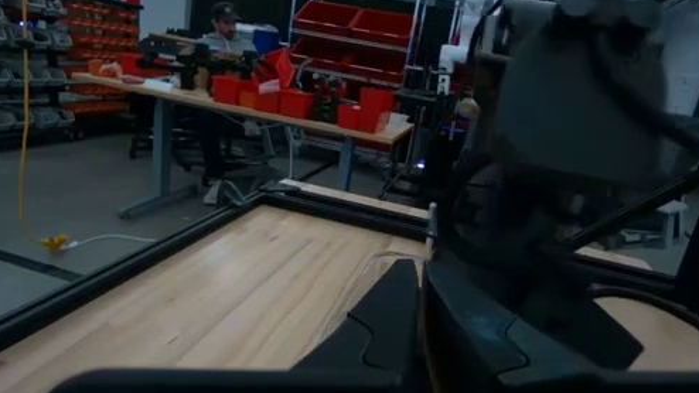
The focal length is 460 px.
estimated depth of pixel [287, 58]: 2.46 metres
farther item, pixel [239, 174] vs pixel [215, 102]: Pixel [239, 174]
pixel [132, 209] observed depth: 2.83 metres
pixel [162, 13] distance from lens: 5.18 metres
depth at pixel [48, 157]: 3.65 metres
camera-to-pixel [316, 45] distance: 4.42 metres
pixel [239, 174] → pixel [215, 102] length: 1.17 metres
